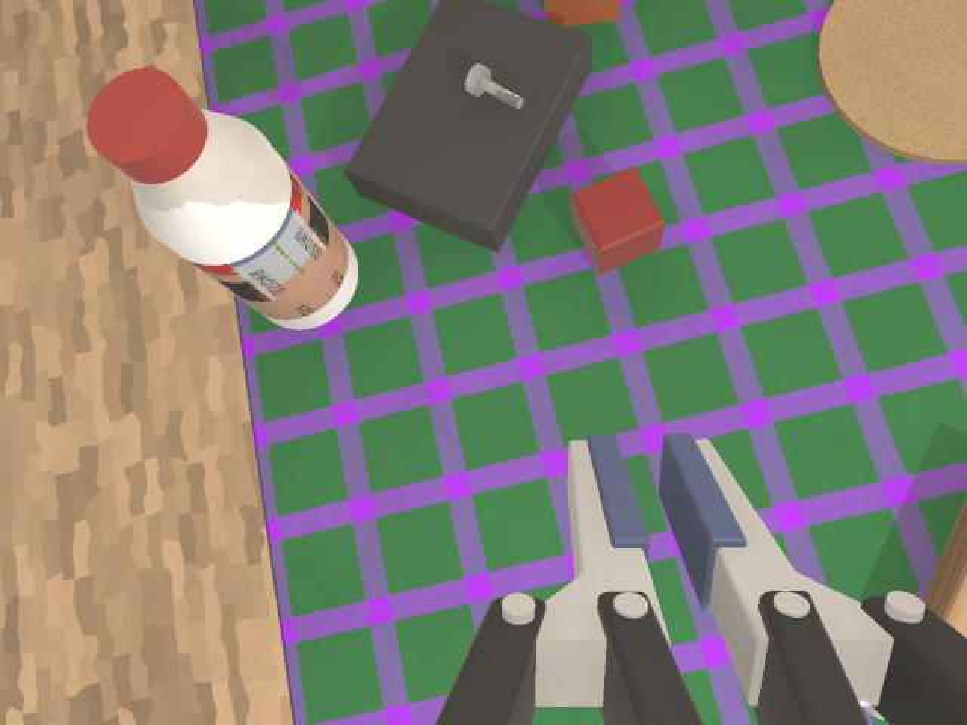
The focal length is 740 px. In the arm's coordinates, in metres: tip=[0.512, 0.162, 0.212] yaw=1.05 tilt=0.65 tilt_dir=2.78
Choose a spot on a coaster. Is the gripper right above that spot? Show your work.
Coaster: pixel (899, 74)
Where the gripper would land, going straight down: (615, 507)
Offset right in the picture ≈ 0.128 m
Offset up in the picture ≈ 0.178 m
Picture right, in the arm's axes = (cos(yaw), sin(yaw)) = (cos(1.05), sin(1.05)) = (0.498, 0.867)
Picture up, in the arm's axes = (-sin(yaw), cos(yaw)) = (-0.867, 0.498)
Move = offset right × picture right + offset up × picture up = 0.128 × (0.498, 0.867) + 0.178 × (-0.867, 0.498) = (-0.091, 0.200) m
Goal = tip + move = (0.512, 0.162) + (-0.091, 0.200) = (0.421, 0.362) m
Length of the move = √((-0.091)² + 0.200²) = 0.220 m
Lined up (within 0.02 m)? 0.220 ≥ 0.02, so no
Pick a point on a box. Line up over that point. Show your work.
Box: pixel (463, 135)
Where the gripper would land, going straight down: (615, 507)
Offset right in the picture ≈ -0.056 m
Offset up in the picture ≈ 0.154 m
Picture right, in the arm's axes = (cos(yaw), sin(yaw)) = (cos(1.05), sin(1.05)) = (0.498, 0.867)
Picture up, in the arm's axes = (-sin(yaw), cos(yaw)) = (-0.867, 0.498)
Move = offset right × picture right + offset up × picture up = -0.056 × (0.498, 0.867) + 0.154 × (-0.867, 0.498) = (-0.161, 0.028) m
Goal = tip + move = (0.512, 0.162) + (-0.161, 0.028) = (0.351, 0.190) m
Length of the move = √((-0.161)² + 0.028²) = 0.163 m
Lined up already (within 0.02 m)? 0.163 ≥ 0.02, so no
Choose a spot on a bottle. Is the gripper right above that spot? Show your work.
Bottle: pixel (224, 200)
Where the gripper would land, going straight down: (615, 507)
Offset right in the picture ≈ -0.119 m
Offset up in the picture ≈ 0.091 m
Picture right, in the arm's axes = (cos(yaw), sin(yaw)) = (cos(1.05), sin(1.05)) = (0.498, 0.867)
Picture up, in the arm's axes = (-sin(yaw), cos(yaw)) = (-0.867, 0.498)
Move = offset right × picture right + offset up × picture up = -0.119 × (0.498, 0.867) + 0.091 × (-0.867, 0.498) = (-0.138, -0.058) m
Goal = tip + move = (0.512, 0.162) + (-0.138, -0.058) = (0.374, 0.104) m
Length of the move = √((-0.138)² + (-0.058)²) = 0.150 m
Lined up (within 0.02 m)? 0.150 ≥ 0.02, so no
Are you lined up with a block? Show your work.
Block: pixel (617, 219)
Where the gripper would land, going straight down: (615, 507)
Offset right in the picture ≈ 0.005 m
Offset up in the picture ≈ 0.109 m
Picture right, in the arm's axes = (cos(yaw), sin(yaw)) = (cos(1.05), sin(1.05)) = (0.498, 0.867)
Picture up, in the arm's axes = (-sin(yaw), cos(yaw)) = (-0.867, 0.498)
Move = offset right × picture right + offset up × picture up = 0.005 × (0.498, 0.867) + 0.109 × (-0.867, 0.498) = (-0.092, 0.059) m
Goal = tip + move = (0.512, 0.162) + (-0.092, 0.059) = (0.420, 0.221) m
Length of the move = √((-0.092)² + 0.059²) = 0.109 m
Lined up (within 0.02 m)? 0.109 ≥ 0.02, so no
